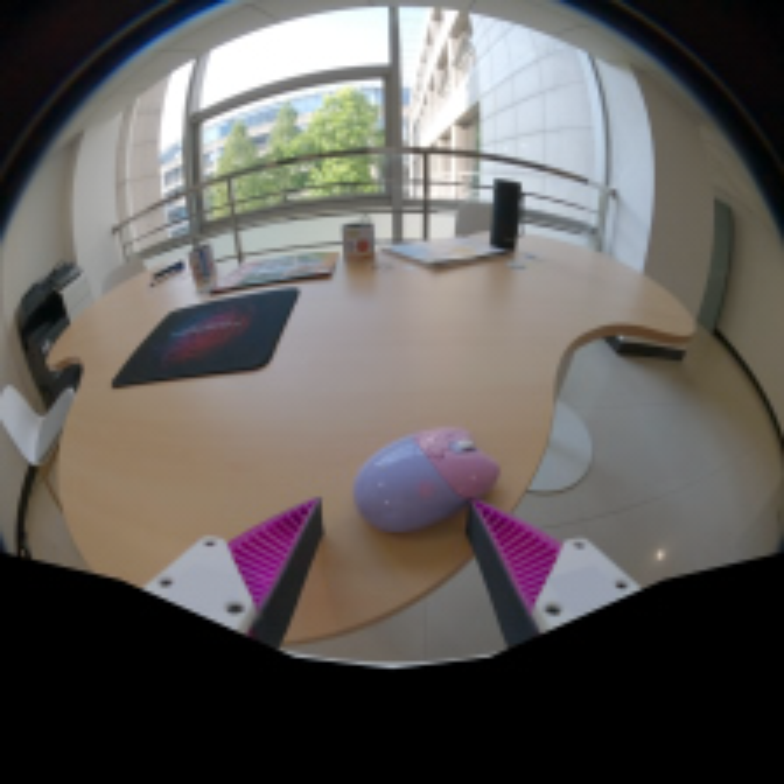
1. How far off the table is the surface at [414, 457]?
37 mm
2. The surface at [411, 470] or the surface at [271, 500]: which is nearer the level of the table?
the surface at [271, 500]
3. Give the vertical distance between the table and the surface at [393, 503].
28 mm
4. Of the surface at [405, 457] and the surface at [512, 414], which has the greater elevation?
the surface at [405, 457]
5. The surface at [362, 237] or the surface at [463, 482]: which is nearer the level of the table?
the surface at [463, 482]
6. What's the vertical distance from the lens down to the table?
193 mm
